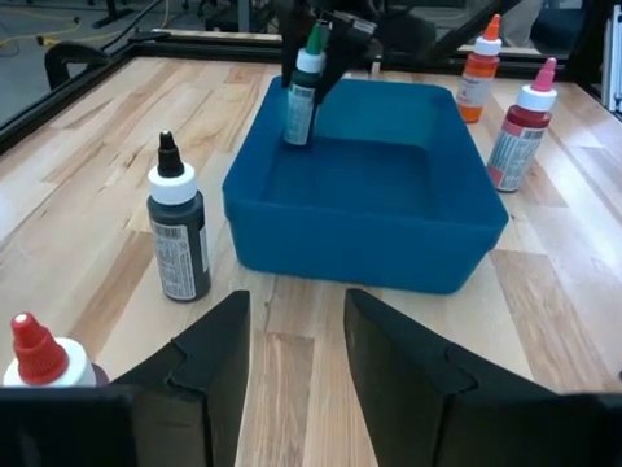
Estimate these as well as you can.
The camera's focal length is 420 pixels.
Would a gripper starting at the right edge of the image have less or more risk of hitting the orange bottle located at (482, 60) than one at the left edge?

more

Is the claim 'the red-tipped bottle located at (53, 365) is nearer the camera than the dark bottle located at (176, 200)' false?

no

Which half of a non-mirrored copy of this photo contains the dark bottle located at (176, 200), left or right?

left

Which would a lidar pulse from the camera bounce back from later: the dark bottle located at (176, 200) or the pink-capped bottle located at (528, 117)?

the pink-capped bottle

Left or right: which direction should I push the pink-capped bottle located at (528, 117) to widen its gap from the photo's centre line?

right

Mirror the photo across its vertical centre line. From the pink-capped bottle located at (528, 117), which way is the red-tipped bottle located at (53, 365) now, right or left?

right

